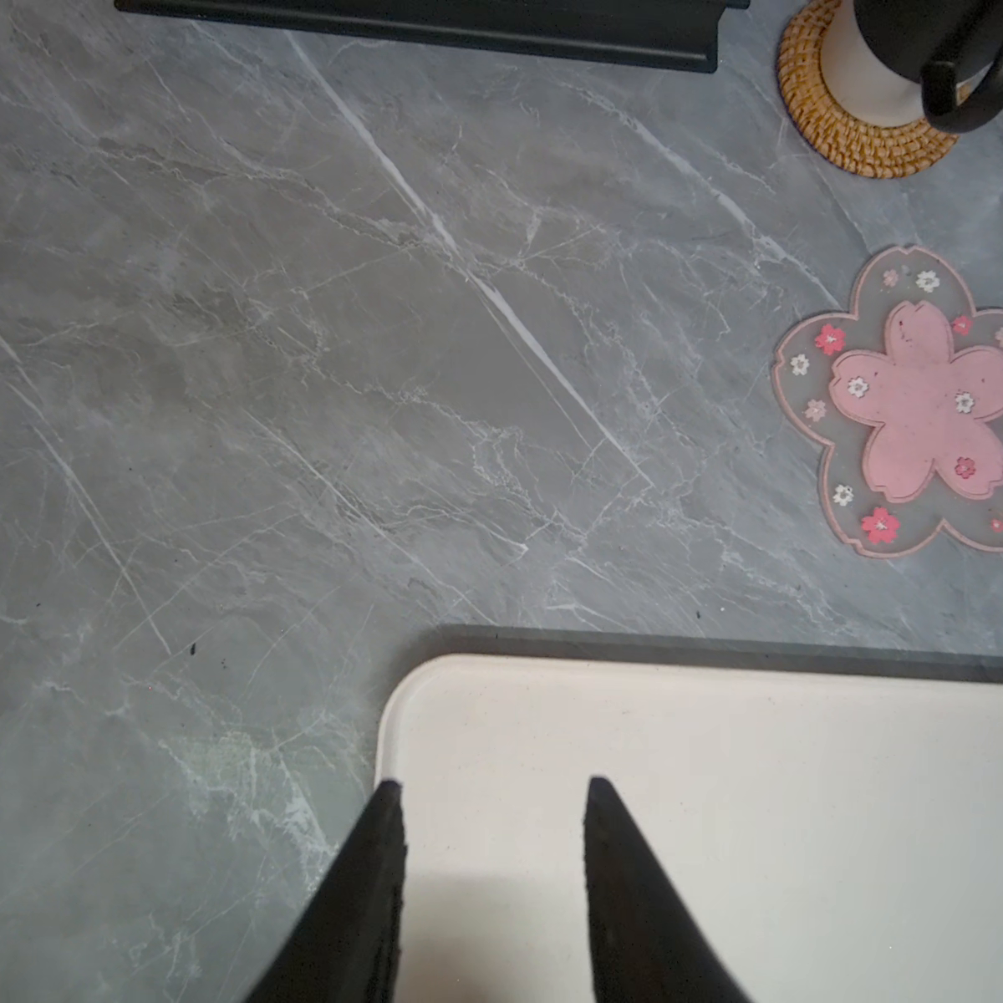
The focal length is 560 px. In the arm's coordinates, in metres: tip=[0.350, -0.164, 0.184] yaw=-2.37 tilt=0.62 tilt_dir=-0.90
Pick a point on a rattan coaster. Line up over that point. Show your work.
Rattan coaster: at (874, 151)
Going straight down, the gripper lands at: (464, 669)
Error right in the picture ≈ 0.218 m
Error up in the picture ≈ 0.248 m
Picture right, in the arm's axes = (cos(yaw), sin(yaw)) = (cos(-2.37), sin(-2.37)) = (-0.717, -0.697)
Picture up, in the arm's axes = (-sin(yaw), cos(yaw)) = (0.697, -0.717)
Move = error right × picture right + error up × picture up = 0.218 × (-0.717, -0.697) + 0.248 × (0.697, -0.717) = (0.017, -0.330) m
Goal = tip + move = (0.350, -0.164) + (0.017, -0.330) = (0.367, -0.494) m
Length of the move = √(0.017² + (-0.330)²) = 0.330 m
Lined up to begin with (within 0.02 m)? 0.330 ≥ 0.02, so no
